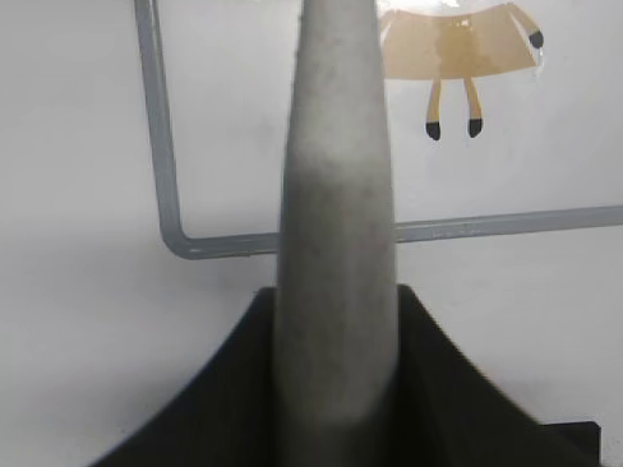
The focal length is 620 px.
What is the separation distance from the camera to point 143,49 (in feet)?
0.752

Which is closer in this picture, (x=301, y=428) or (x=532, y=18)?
(x=301, y=428)

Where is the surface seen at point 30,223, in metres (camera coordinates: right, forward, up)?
(-0.107, 0.246, 0.004)

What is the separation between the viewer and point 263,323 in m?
0.102

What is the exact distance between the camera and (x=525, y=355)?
25.5 cm

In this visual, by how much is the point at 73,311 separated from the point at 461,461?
0.216 m

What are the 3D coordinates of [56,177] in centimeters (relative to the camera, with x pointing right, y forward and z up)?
(-9.6, 24.2, 2.1)

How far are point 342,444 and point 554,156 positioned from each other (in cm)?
18.2

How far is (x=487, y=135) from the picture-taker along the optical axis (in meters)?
0.231

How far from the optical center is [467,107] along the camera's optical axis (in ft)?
0.753

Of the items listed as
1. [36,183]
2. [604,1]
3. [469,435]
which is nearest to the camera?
[469,435]

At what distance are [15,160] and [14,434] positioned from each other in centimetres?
11.0

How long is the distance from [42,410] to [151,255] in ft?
0.253

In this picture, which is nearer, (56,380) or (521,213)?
(521,213)

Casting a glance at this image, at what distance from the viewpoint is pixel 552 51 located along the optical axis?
22.5cm

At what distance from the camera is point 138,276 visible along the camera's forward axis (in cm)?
25.0

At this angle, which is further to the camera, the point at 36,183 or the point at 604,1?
the point at 36,183

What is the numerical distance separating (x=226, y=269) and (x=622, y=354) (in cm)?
16.4

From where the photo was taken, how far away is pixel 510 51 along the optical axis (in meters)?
0.225

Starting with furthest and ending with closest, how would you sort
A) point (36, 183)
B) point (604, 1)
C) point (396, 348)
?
1. point (36, 183)
2. point (604, 1)
3. point (396, 348)

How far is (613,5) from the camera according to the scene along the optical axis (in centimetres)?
22.2

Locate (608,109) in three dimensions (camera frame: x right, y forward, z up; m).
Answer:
(0.111, 0.229, 0.047)

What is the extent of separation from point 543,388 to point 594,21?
5.73 inches
